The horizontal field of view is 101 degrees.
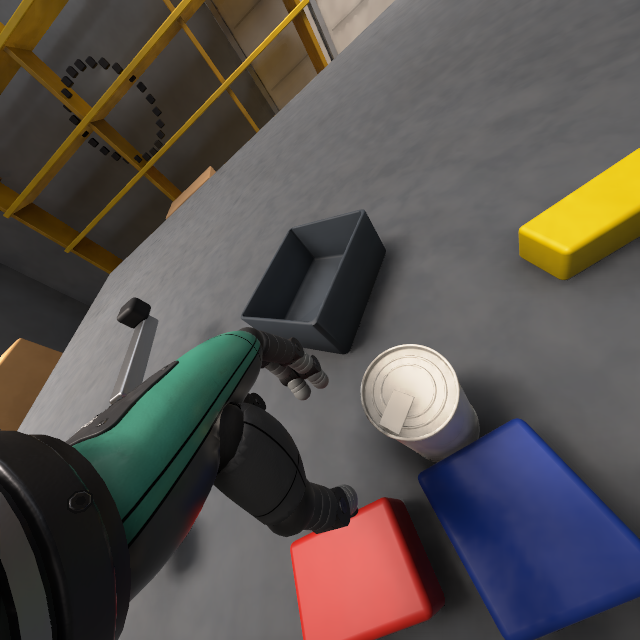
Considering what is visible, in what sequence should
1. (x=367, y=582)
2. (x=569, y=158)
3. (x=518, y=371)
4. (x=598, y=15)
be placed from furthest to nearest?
(x=598, y=15) > (x=569, y=158) > (x=518, y=371) > (x=367, y=582)

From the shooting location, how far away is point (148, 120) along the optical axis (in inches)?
138.19

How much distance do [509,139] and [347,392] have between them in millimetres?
403

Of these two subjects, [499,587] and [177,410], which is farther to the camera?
[499,587]

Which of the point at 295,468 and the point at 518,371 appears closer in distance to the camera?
the point at 295,468

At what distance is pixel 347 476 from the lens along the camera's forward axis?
242 millimetres

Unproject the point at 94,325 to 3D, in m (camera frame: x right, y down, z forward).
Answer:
(-1.026, 0.025, 1.184)

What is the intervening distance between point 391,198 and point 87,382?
1003 mm

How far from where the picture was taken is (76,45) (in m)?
2.955

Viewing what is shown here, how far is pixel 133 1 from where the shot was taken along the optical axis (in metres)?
2.868

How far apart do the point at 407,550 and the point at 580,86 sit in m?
0.552

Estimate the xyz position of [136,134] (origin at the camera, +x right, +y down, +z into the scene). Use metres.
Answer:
(-2.516, -2.543, 3.567)

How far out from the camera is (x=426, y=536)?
0.623 ft

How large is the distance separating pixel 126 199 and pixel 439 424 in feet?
17.330

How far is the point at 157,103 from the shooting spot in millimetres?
3429

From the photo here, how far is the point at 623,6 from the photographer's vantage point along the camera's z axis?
0.368 meters

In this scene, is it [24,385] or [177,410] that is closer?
[177,410]

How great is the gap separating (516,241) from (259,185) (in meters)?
0.848

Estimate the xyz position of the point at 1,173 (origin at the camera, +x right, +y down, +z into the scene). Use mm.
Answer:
(-4232, -1947, 3457)

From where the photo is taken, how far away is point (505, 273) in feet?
0.853

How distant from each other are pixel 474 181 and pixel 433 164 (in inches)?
3.86

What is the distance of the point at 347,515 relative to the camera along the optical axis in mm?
131

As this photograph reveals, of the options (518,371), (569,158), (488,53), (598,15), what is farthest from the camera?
(488,53)
